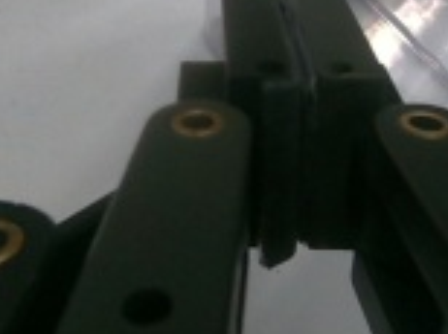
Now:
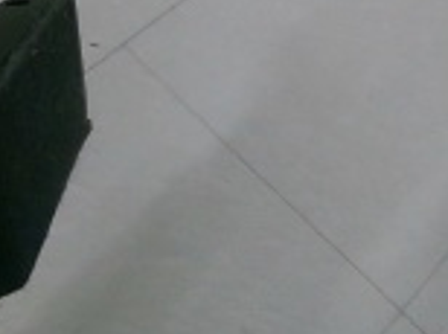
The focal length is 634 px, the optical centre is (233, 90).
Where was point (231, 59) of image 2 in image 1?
out of view
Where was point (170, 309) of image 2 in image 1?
out of view
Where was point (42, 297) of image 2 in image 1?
out of view
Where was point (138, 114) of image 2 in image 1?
out of view
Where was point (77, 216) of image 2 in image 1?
out of view
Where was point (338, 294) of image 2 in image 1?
out of view
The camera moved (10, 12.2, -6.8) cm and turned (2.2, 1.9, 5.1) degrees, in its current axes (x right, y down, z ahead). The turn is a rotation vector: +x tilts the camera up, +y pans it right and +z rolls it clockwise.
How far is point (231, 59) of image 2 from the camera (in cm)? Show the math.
Match in image 1: out of view, so can't triangulate
Depth by eye ≈ 16.4 cm
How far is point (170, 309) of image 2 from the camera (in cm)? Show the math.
Match in image 1: out of view, so can't triangulate
Depth by eye ≈ 13.3 cm
